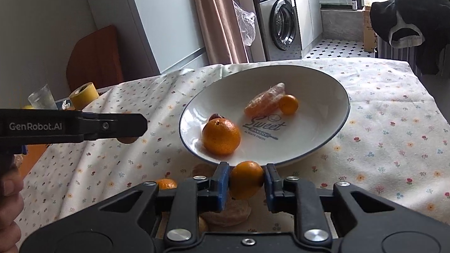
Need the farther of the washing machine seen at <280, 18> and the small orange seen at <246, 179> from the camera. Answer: The washing machine
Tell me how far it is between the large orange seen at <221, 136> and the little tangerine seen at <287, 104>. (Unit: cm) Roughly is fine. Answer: 10 cm
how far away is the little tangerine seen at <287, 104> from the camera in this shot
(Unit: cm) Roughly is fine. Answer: 29 cm
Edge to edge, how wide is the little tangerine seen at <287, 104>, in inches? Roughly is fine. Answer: 1 in
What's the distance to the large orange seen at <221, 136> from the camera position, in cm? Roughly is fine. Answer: 25 cm
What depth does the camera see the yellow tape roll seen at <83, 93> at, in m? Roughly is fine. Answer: 0.48 m
